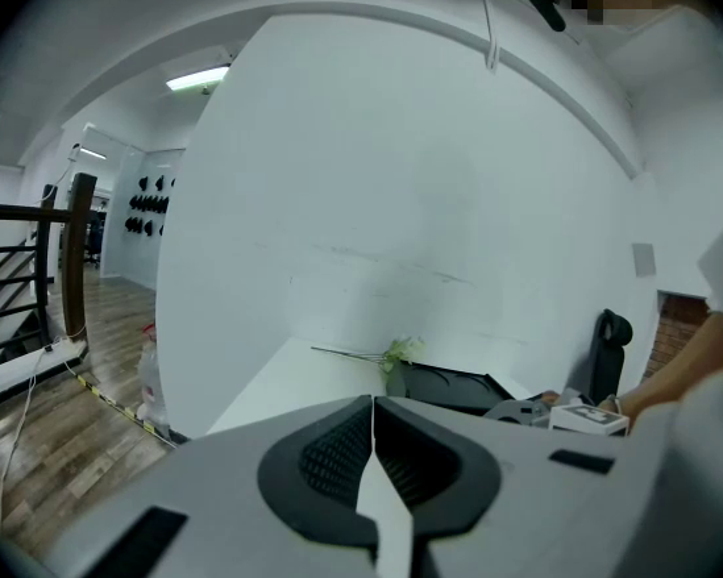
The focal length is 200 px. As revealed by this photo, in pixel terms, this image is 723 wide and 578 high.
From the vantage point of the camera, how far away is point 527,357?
1.999ft

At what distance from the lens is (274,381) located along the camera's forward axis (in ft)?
1.169

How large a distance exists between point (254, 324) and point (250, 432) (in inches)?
23.73

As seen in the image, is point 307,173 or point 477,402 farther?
point 307,173

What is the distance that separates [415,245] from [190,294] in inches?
30.01

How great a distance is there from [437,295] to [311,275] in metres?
0.383

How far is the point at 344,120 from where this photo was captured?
523 mm

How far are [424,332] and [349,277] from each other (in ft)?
0.944

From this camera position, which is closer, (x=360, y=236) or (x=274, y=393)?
(x=274, y=393)

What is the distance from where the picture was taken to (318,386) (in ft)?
1.240

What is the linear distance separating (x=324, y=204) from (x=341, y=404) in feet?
1.835

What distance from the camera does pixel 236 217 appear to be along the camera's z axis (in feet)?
1.812

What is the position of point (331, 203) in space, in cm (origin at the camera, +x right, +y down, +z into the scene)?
(-8.9, -24.8, 55.2)

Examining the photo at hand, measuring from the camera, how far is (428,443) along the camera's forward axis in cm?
6.1

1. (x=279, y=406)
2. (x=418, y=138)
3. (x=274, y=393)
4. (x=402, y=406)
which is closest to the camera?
(x=402, y=406)

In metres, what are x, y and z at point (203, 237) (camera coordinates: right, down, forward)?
(-0.519, -0.173, 0.556)

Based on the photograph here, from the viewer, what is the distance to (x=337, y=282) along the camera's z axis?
575 millimetres

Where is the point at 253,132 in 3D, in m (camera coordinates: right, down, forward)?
(-0.359, -0.518, 0.522)

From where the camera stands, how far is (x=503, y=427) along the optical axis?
0.059m

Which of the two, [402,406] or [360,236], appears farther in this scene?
[360,236]

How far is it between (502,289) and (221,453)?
0.749 m

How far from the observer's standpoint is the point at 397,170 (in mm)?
542

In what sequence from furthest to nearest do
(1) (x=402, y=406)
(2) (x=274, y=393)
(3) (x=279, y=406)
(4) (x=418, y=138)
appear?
(4) (x=418, y=138) → (2) (x=274, y=393) → (3) (x=279, y=406) → (1) (x=402, y=406)
